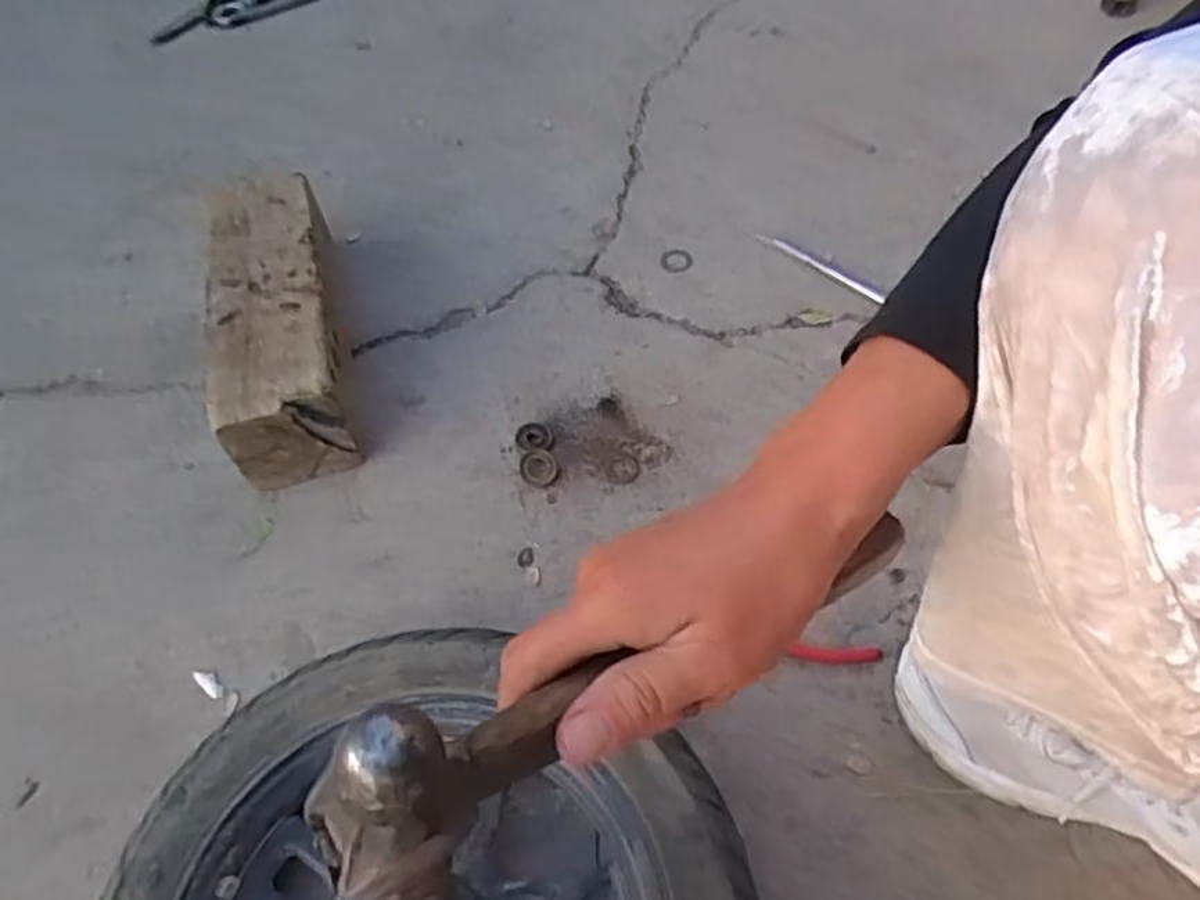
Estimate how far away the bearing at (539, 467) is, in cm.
66.5
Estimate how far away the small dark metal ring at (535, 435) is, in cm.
68.5
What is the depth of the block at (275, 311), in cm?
69.1
